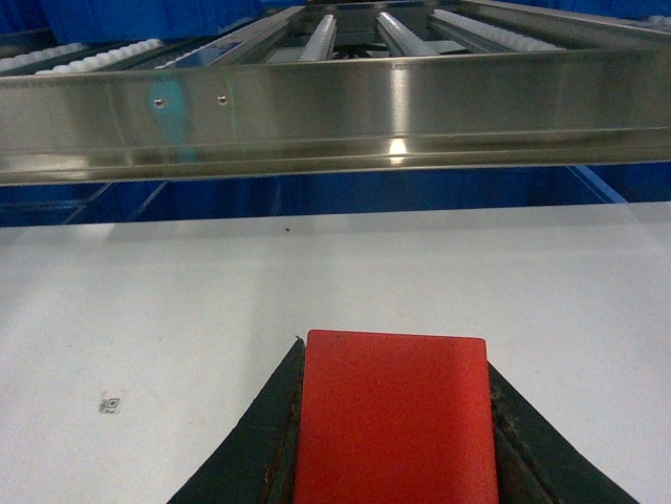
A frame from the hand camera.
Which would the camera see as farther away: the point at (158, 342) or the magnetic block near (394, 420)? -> the point at (158, 342)
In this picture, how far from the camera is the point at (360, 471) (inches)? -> about 2.7in
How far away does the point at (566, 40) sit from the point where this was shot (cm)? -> about 62.9cm
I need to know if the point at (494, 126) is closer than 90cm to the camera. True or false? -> true
